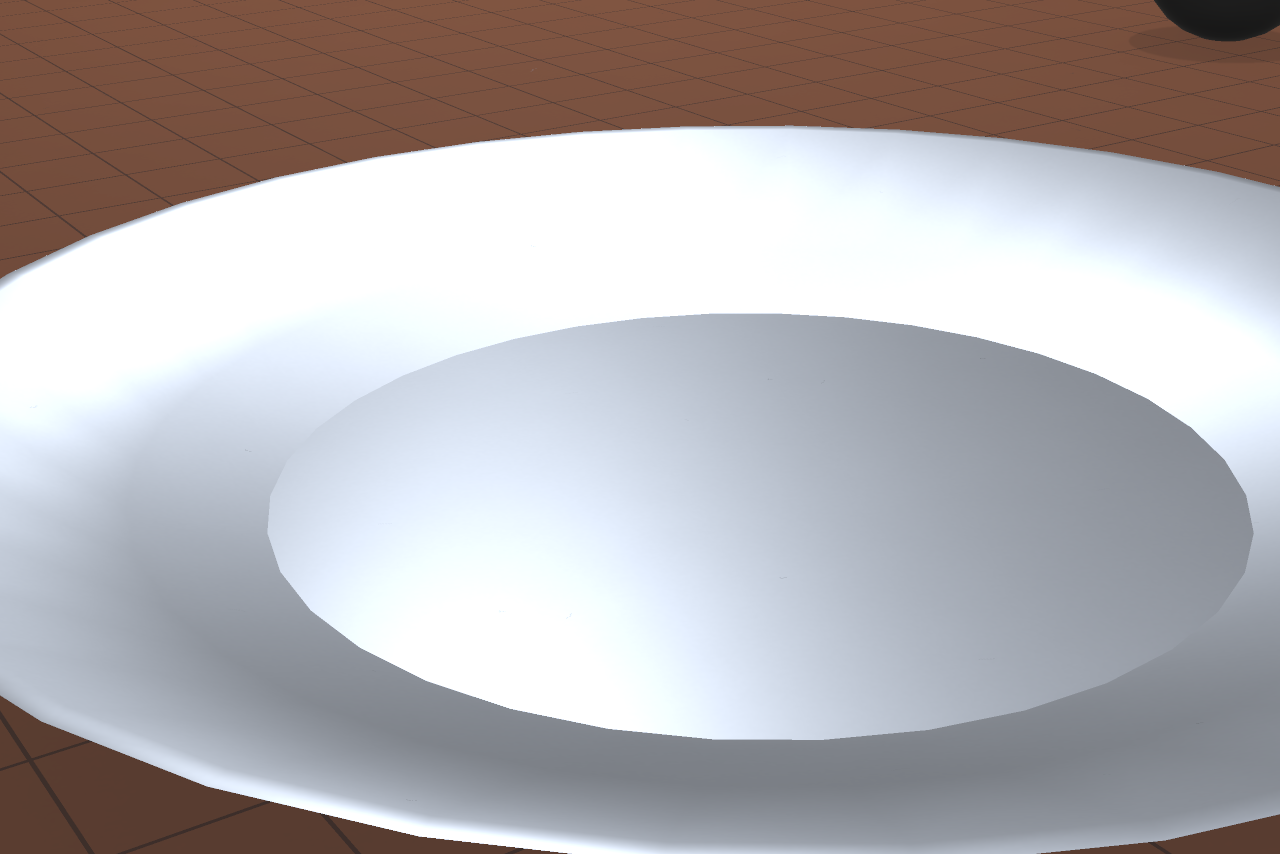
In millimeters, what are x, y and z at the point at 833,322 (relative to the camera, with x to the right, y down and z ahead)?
(33, -18, 326)

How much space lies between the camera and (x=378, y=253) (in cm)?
33.1

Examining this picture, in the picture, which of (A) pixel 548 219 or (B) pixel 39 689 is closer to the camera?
(B) pixel 39 689

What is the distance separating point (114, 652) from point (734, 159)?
0.626ft

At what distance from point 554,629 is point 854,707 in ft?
0.128

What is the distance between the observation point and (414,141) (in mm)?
456

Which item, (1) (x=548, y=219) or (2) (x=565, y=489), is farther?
(1) (x=548, y=219)

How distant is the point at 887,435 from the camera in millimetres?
281

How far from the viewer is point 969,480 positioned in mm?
266

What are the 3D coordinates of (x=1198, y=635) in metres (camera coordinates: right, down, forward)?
(0.066, 0.025, 0.225)

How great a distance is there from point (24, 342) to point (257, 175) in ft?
0.529

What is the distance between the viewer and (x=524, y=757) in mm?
194

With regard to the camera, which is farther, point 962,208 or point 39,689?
point 962,208

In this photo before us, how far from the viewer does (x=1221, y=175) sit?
1.089ft

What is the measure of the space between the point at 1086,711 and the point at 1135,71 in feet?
1.122

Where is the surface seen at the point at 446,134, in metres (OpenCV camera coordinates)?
(-0.047, -0.071, 0.462)

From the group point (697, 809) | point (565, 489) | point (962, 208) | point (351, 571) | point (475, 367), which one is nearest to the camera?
point (697, 809)

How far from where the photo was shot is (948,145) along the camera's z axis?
35.6 cm

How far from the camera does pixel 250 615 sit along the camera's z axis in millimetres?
228

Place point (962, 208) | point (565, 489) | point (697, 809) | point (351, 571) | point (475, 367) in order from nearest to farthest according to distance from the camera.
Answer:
point (697, 809), point (351, 571), point (565, 489), point (475, 367), point (962, 208)

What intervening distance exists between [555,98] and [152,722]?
337 millimetres

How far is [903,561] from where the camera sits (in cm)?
24.4

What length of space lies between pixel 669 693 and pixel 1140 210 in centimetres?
15.9
